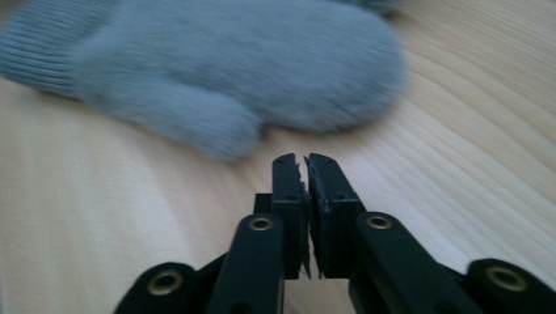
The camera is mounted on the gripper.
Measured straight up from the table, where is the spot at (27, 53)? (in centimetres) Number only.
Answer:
2.7
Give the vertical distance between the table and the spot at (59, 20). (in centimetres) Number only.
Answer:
3.3
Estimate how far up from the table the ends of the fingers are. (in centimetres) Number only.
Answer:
2.4
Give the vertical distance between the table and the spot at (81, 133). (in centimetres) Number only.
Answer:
0.0
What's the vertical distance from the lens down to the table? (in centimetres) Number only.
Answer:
12.6
